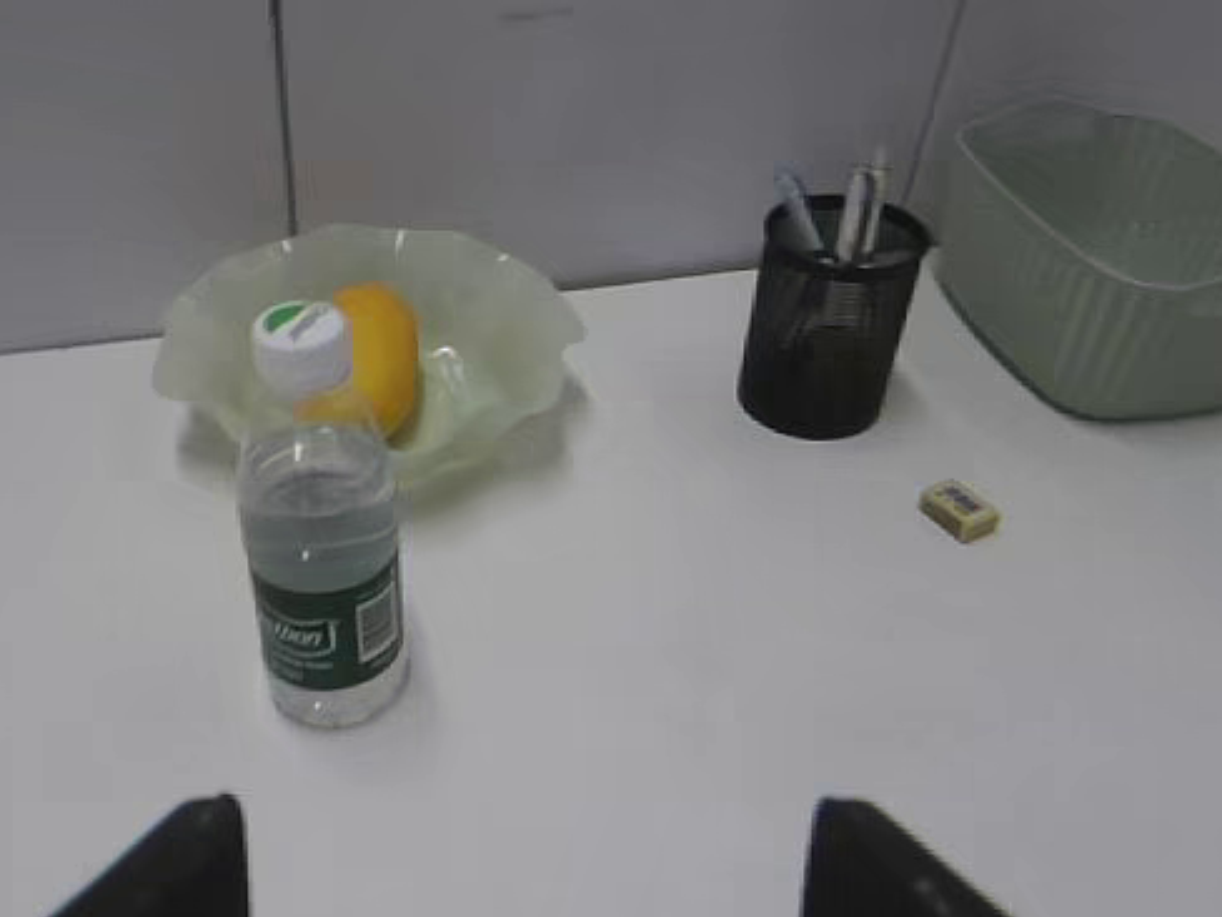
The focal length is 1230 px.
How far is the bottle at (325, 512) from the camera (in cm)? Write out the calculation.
Real size ≈ 5.5 cm
Edge pixels: (242, 519), (394, 508)
Apparent size = √((394 - 242)² + (519 - 508)²) = 152 px
Depth = focal length × real size / apparent size = 1230 × 5.5 / 152 = 44.5 cm
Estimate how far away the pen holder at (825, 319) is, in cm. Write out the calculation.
Real size ≈ 7.3 cm
Edge pixels: (754, 305), (900, 331)
Apparent size = √((900 - 754)² + (331 - 305)²) = 148 px
Depth = focal length × real size / apparent size = 1230 × 7.3 / 148 = 60.7 cm
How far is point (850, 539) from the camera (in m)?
0.593
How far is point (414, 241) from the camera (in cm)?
69.8
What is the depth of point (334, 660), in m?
0.473
